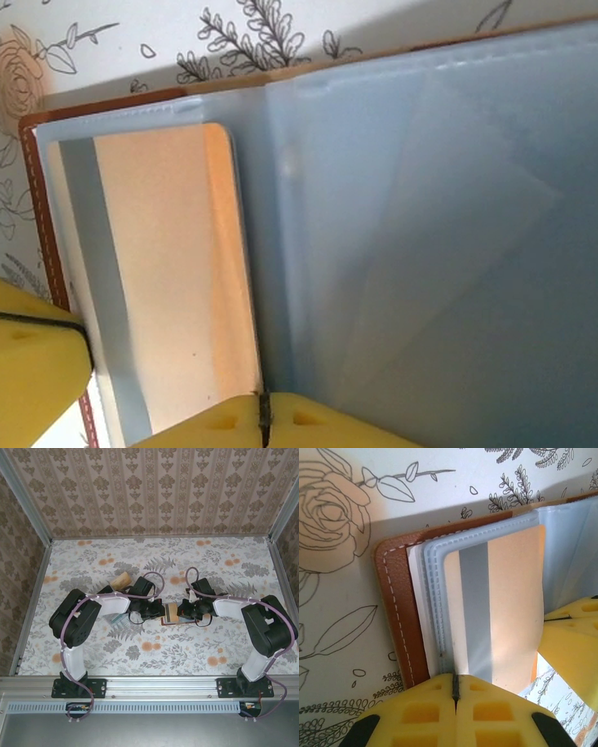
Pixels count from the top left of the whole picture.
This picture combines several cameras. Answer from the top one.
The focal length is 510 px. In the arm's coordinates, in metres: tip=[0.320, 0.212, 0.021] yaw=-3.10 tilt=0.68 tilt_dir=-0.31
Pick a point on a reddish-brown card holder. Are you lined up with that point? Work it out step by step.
Reddish-brown card holder: at (35, 195)
Spot straight below the gripper: (271, 413)
Offset right in the image ~ -0.081 m
Offset up in the image ~ 0.034 m
Image right, in the arm's axes = (cos(yaw), sin(yaw)) = (cos(-3.10), sin(-3.10)) = (-0.999, -0.042)
Image up, in the arm's axes = (-sin(yaw), cos(yaw)) = (0.042, -0.999)
Move = offset right * image right + offset up * image up = -0.081 * (-0.999, -0.042) + 0.034 * (0.042, -0.999) = (0.082, -0.031) m
Goal = tip + move = (0.320, 0.212) + (0.082, -0.031) = (0.402, 0.181) m
Distance to move = sqrt(0.082**2 + (-0.031)**2) = 0.088 m
Lined up (within 0.02 m)? 0.088 >= 0.02, so no
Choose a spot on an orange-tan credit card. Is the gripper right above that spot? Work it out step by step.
Orange-tan credit card: at (171, 266)
Spot straight below the gripper: (271, 413)
Offset right in the image ~ -0.025 m
Offset up in the image ~ 0.025 m
Image right, in the arm's axes = (cos(yaw), sin(yaw)) = (cos(-3.10), sin(-3.10)) = (-0.999, -0.042)
Image up, in the arm's axes = (-sin(yaw), cos(yaw)) = (0.042, -0.999)
Move = offset right * image right + offset up * image up = -0.025 * (-0.999, -0.042) + 0.025 * (0.042, -0.999) = (0.026, -0.024) m
Goal = tip + move = (0.320, 0.212) + (0.026, -0.024) = (0.346, 0.188) m
Distance to move = sqrt(0.026**2 + (-0.024)**2) = 0.035 m
Lined up (within 0.02 m)? 0.035 >= 0.02, so no
